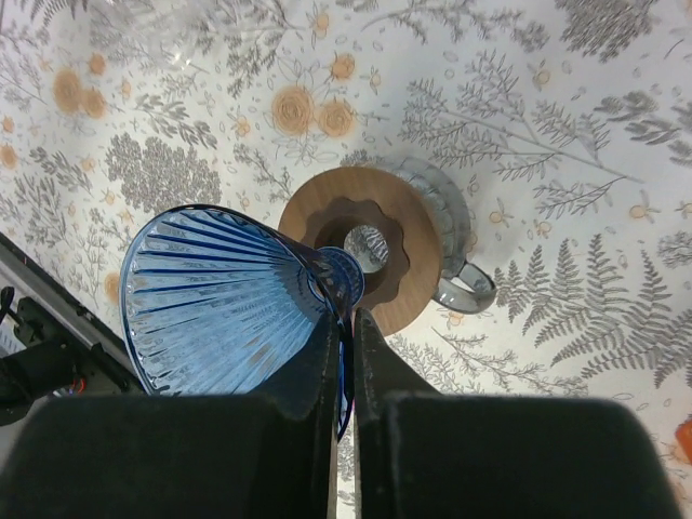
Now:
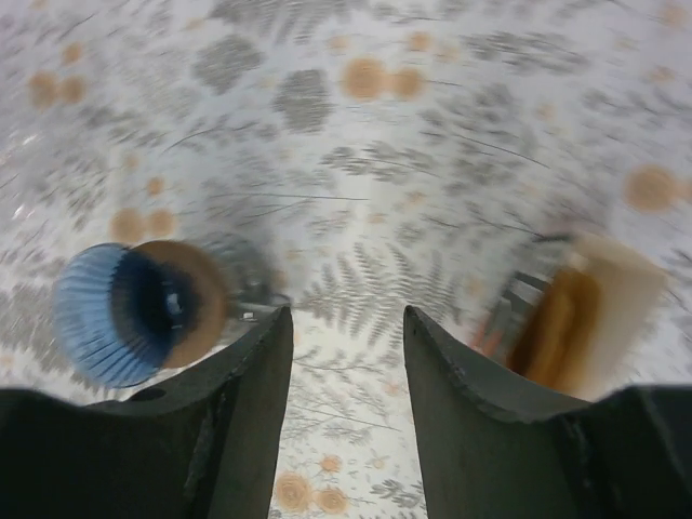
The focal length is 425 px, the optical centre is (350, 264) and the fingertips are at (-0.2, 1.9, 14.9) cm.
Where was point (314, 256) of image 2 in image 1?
[528, 231]
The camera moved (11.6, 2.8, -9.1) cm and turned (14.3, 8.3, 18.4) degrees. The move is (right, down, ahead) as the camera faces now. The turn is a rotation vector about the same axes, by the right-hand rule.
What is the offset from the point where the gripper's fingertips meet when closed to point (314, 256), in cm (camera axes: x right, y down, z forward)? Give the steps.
In image 1: (528, 231)
Lens distortion: small
Corrected for the turn = (528, 231) rotated by (-14.3, -8.3, -18.4) degrees = (458, 293)
Shift in x = 458 - 314 = 144 px
Pixels from centre = 458 - 350 = 108 px
Depth = (focal length * move right - pixels from centre * move ahead) / shift = (425 * 11.6 - 108 * (-9.1)) / 144 = (4930 - (-982.8)) / 144 = 5912.8 / 144 = 41.1 cm
Right of the camera = (x - centre x) * depth / focal length = (314 - 350) * 41.1 / 425 = -3.5 cm
Down from the camera = (y - centre y) * depth / focal length = (256 - 264) * 41.1 / 425 = -0.8 cm
Offset = (right, down, depth) - fingertips = (-3.5, -0.8, 41.1) - (-0.2, 1.9, 14.9) = (-3.3, -2.7, 26.2) cm
Between the fingers? no
